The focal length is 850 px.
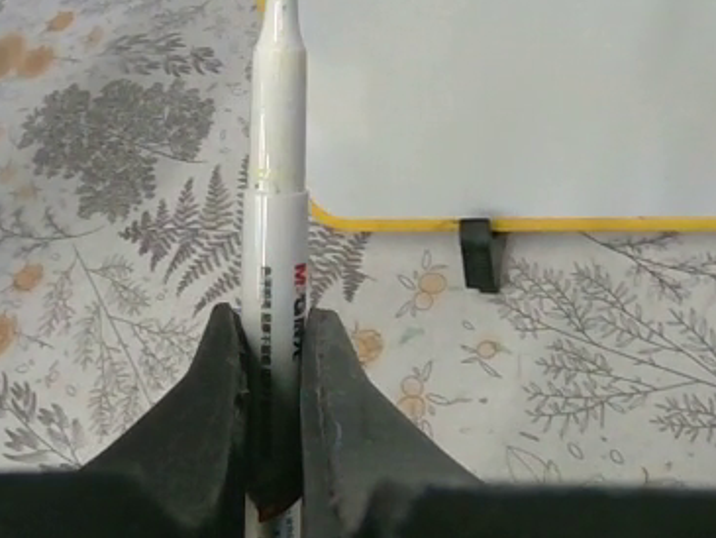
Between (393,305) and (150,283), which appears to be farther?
(150,283)

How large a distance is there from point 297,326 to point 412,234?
294 millimetres

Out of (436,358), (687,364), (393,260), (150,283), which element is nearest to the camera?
(687,364)

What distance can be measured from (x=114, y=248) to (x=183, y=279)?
0.056 metres

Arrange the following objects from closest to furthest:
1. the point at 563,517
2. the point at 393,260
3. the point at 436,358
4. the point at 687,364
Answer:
the point at 563,517, the point at 687,364, the point at 436,358, the point at 393,260

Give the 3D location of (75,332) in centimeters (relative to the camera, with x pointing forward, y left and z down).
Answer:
(46.0, 15.7, 3.5)

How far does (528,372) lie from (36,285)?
0.288m

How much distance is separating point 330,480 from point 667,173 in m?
0.294

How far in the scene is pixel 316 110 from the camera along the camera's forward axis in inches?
14.83

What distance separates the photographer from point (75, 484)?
0.033 m

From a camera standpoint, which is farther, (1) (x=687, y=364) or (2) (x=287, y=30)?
(1) (x=687, y=364)

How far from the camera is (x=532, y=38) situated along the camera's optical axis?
332mm

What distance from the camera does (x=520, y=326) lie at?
1.245 feet

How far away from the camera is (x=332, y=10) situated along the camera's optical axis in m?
0.353

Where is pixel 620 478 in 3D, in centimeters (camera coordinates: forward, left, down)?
(33.8, -10.0, 8.0)

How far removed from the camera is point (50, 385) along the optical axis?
44.8cm

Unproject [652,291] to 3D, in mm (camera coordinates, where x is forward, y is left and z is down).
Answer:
(368, -123, 9)

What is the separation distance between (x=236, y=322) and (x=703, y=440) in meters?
0.256

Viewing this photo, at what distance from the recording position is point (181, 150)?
49.8 centimetres

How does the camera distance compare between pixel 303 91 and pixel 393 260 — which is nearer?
pixel 303 91

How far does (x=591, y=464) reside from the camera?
0.343 metres

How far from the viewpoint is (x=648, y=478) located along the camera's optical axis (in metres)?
0.335

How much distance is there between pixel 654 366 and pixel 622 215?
62 millimetres
